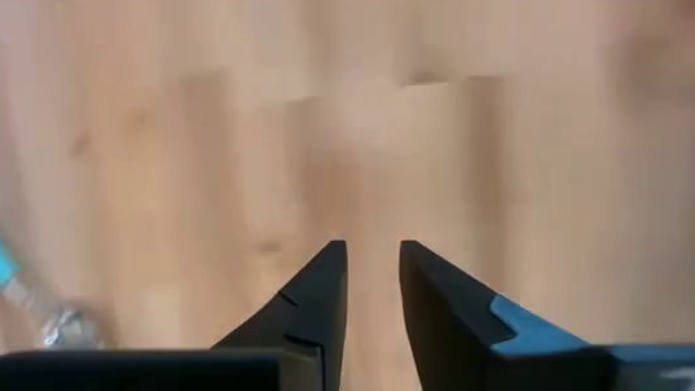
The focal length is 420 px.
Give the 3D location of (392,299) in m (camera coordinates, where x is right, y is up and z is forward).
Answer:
(0.023, -0.053, 0.214)

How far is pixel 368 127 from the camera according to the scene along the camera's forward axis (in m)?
0.203

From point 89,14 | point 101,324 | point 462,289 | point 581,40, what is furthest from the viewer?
point 101,324

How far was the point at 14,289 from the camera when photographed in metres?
0.254

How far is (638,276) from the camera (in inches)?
7.56

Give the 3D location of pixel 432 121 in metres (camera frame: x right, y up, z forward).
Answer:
(0.040, 0.035, 0.197)

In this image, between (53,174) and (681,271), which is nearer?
(681,271)

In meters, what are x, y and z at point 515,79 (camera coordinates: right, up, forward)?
(0.075, 0.052, 0.189)

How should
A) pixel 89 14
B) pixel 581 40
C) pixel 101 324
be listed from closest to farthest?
pixel 581 40
pixel 89 14
pixel 101 324

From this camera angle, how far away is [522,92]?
7.43 inches

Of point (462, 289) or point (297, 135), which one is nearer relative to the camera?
point (462, 289)

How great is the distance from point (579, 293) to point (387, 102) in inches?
4.99

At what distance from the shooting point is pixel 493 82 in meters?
0.190

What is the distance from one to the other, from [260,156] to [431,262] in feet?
0.465

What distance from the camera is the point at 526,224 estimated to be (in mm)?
197

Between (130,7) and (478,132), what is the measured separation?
0.610ft

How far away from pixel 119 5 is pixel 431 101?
0.167 meters

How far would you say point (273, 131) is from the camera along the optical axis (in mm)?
211

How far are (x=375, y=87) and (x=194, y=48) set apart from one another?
94 millimetres

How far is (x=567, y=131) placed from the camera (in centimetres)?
18.8

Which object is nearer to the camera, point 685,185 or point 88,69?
point 685,185

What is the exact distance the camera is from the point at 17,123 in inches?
9.30

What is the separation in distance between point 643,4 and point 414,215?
13.1 cm
